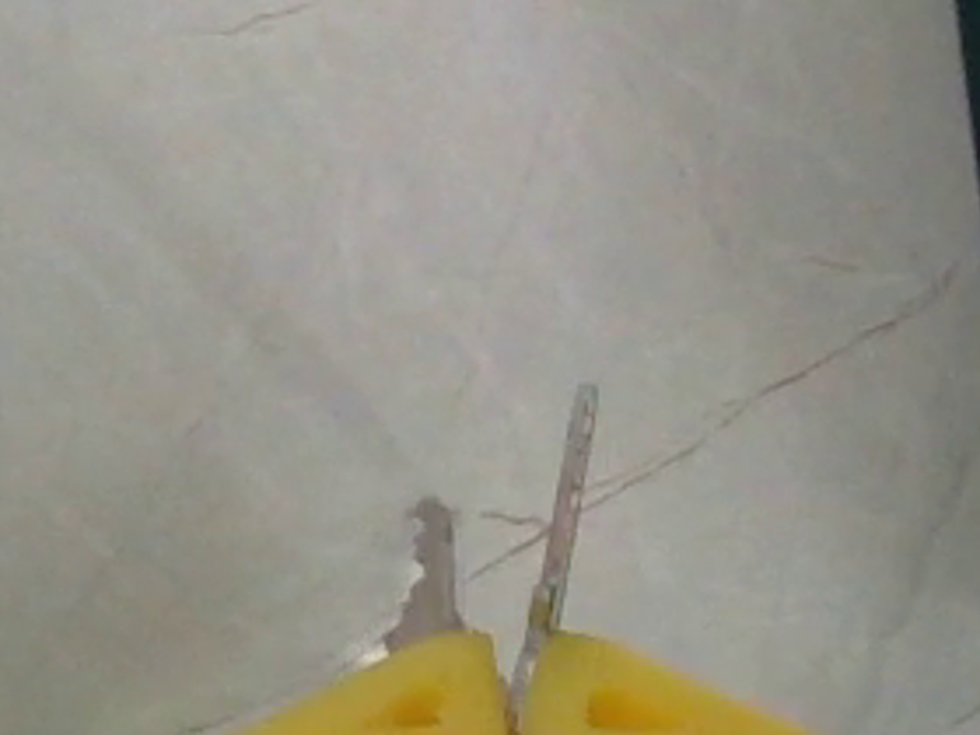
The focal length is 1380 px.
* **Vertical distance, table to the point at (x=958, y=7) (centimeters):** 0.0
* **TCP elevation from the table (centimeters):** 2.9
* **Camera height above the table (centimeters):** 10.8
